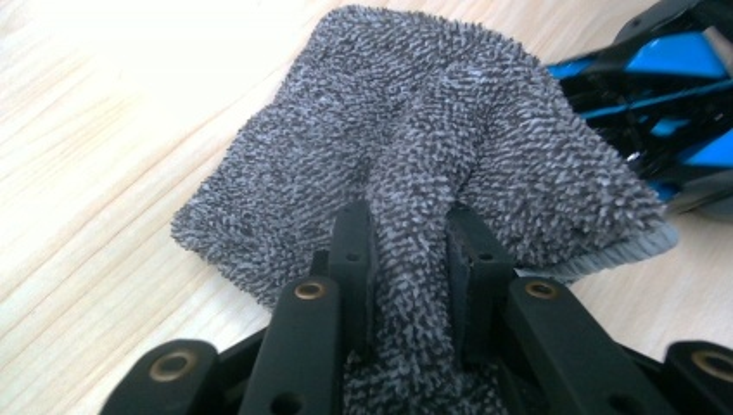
The estimated depth of the spot at pixel 536,40 from the camera is 7 inches.
The estimated depth of the spot at pixel 661,308 from the camera is 5 inches.
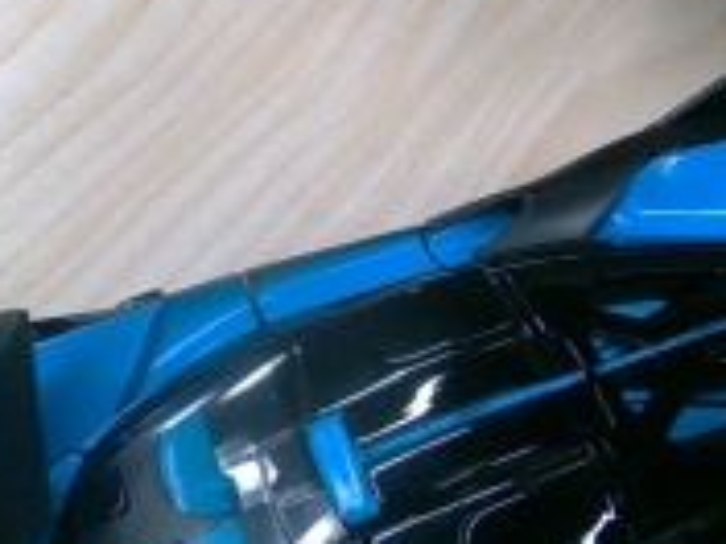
The estimated depth of the spot at pixel 624,302 from the camera is 4 inches.
The estimated depth of the spot at pixel 492,76 from the camera is 7 inches.
